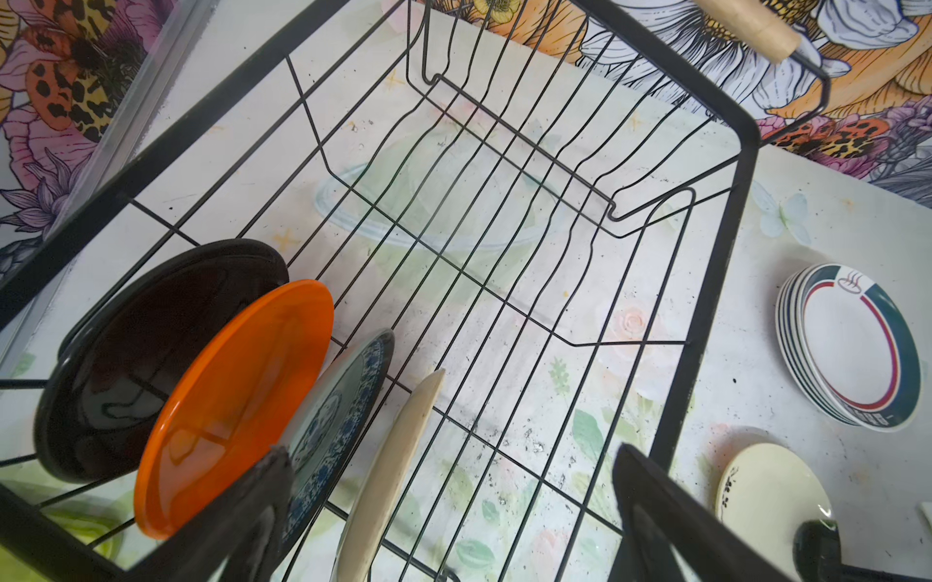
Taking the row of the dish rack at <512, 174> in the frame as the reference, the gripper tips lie below it.
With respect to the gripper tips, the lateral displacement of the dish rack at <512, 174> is 7.3cm to the right.
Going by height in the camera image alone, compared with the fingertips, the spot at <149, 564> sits lower.
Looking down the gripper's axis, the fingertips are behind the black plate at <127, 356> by 7.2cm.
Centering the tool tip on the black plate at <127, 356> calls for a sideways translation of 16.3cm to the left.
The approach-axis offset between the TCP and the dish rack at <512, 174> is 32.8cm.
